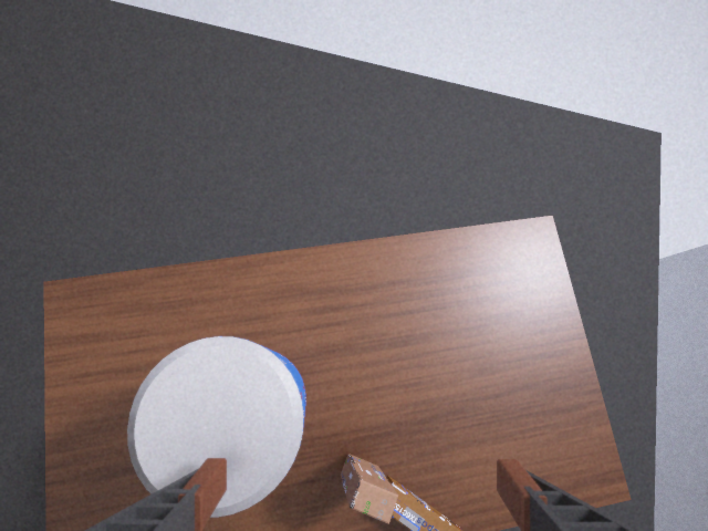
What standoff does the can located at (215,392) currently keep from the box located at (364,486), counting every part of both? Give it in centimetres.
3.7 cm
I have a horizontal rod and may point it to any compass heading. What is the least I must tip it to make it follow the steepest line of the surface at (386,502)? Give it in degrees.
0 degrees
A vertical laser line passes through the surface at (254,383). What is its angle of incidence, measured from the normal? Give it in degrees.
0 degrees
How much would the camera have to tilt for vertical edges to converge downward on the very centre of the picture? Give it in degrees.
15 degrees
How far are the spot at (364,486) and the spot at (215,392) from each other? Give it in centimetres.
9.7 cm
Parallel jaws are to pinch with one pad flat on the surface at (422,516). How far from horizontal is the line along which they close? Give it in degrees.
90 degrees
